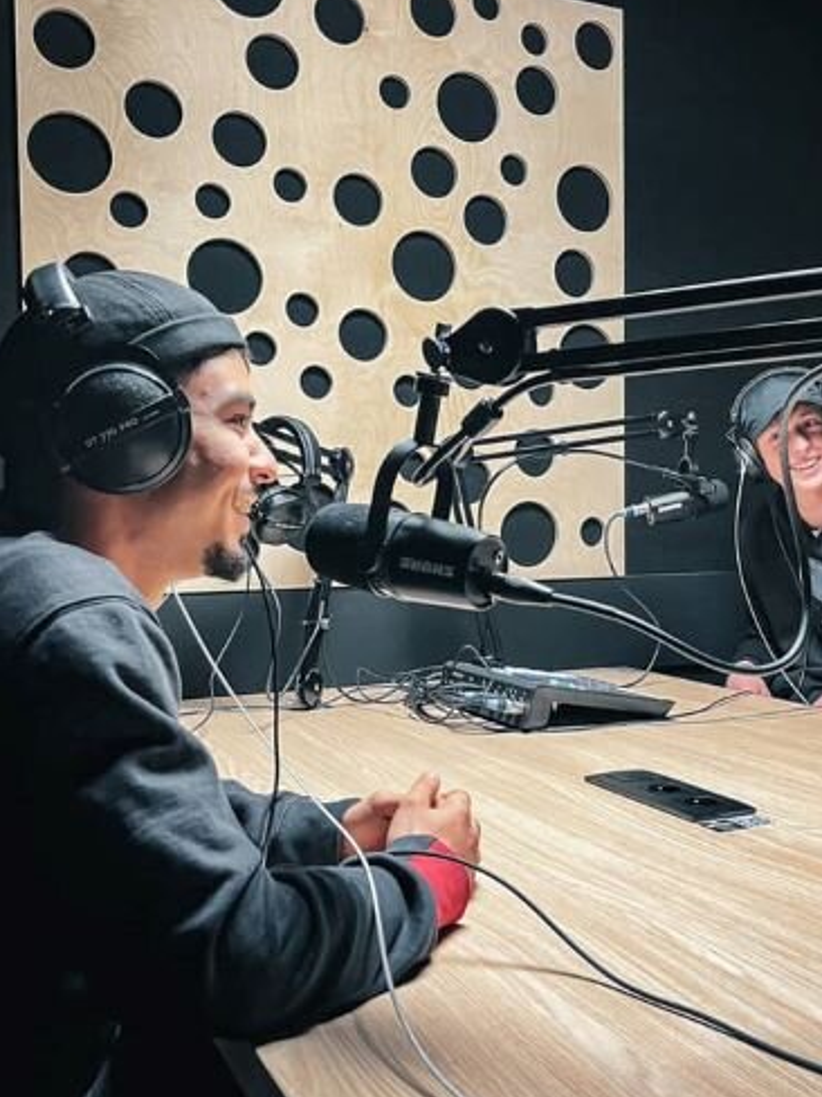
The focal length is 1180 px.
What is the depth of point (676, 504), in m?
2.012
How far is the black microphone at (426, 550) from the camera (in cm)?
86.6
